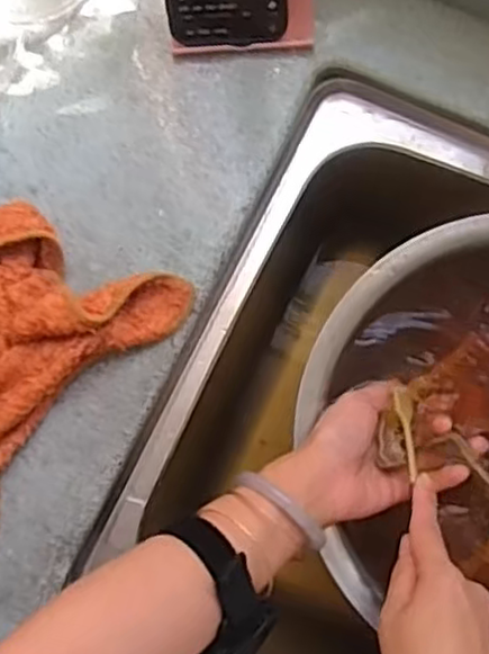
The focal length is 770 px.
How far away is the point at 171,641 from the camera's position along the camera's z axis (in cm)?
39.1

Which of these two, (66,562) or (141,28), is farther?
(141,28)

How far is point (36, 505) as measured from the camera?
484mm

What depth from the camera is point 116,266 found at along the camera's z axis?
50.4 centimetres

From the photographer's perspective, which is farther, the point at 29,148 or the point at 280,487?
the point at 29,148

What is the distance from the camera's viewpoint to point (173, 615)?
0.390m

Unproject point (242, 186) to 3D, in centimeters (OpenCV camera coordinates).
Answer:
(-0.1, -9.3, 50.4)

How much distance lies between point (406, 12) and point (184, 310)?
25.6cm

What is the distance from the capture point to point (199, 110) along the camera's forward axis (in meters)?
0.518

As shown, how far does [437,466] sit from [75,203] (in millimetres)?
299

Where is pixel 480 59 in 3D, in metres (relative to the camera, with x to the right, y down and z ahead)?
(0.161, -0.182, 0.508)

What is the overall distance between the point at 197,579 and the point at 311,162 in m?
0.284

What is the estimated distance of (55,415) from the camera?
1.613 feet

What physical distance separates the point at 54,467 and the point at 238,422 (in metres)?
0.203

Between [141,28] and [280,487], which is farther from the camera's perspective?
[141,28]

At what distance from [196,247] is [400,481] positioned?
0.205m

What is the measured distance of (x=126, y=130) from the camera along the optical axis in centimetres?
51.7

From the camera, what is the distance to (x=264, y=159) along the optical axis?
50.8 centimetres

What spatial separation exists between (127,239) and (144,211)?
2.2 centimetres

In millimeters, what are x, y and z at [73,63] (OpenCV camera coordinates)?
(-118, -182, 531)

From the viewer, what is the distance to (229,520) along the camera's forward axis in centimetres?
43.2
